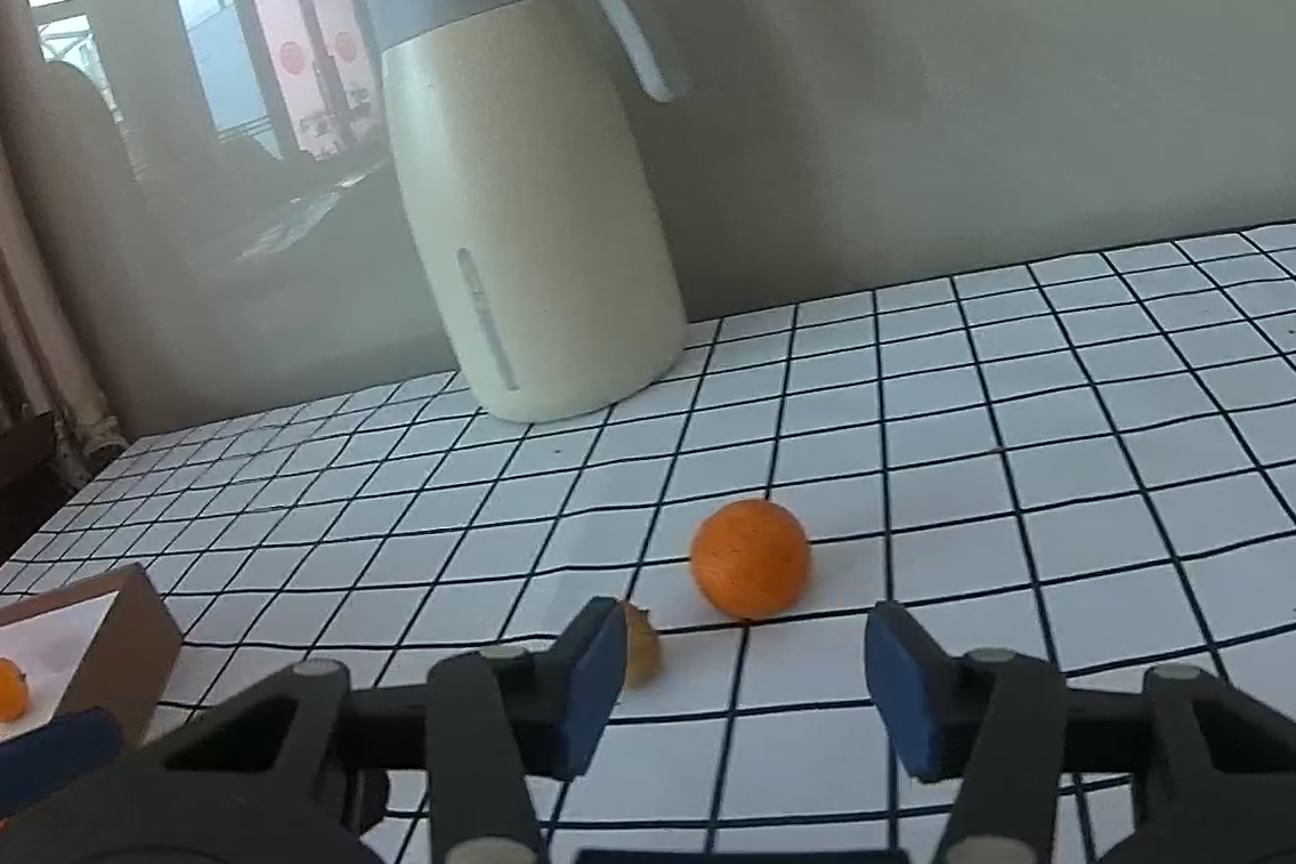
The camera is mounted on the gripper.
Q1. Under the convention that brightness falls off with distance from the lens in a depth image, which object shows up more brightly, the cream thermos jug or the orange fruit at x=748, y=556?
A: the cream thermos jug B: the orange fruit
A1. B

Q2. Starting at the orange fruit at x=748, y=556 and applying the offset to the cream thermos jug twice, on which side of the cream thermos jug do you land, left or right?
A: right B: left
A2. B

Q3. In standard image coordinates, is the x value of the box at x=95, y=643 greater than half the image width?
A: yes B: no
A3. B

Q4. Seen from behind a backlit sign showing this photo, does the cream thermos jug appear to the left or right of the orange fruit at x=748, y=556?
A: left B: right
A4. B

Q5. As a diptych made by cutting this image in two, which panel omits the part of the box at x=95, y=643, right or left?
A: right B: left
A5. A

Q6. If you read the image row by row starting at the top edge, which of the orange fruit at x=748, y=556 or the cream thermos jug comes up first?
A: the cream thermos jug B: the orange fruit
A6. A

